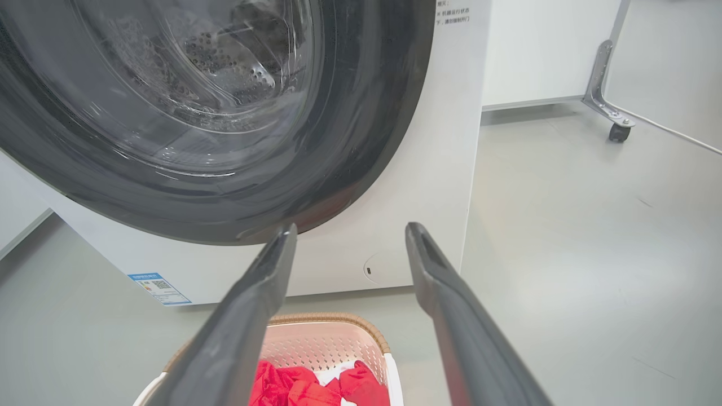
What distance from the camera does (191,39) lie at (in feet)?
0.951

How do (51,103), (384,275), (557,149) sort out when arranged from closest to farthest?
1. (51,103)
2. (384,275)
3. (557,149)

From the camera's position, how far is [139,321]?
0.640 metres

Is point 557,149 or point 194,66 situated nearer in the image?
point 194,66

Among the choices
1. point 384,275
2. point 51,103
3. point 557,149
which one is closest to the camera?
point 51,103

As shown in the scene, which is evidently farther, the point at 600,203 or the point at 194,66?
the point at 600,203

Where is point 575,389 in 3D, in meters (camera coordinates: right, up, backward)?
(0.294, -0.229, -0.368)

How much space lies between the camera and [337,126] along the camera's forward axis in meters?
0.297

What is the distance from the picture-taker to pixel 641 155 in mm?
734

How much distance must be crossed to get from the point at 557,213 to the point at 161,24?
767mm

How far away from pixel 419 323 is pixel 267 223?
0.316 metres

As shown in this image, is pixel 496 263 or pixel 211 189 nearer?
pixel 211 189

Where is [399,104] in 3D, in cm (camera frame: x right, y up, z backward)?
(3.8, 11.9, -27.6)

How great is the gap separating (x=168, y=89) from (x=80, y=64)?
91 mm

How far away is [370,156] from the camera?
0.310 meters

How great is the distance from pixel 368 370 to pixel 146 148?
0.398 metres

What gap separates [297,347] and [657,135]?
1145mm

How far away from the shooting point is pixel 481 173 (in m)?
0.793

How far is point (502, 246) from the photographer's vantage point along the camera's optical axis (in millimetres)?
588

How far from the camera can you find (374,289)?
562 millimetres

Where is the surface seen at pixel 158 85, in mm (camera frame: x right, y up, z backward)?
(-237, 162, -317)

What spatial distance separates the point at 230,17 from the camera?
276 millimetres

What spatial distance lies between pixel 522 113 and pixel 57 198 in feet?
4.214
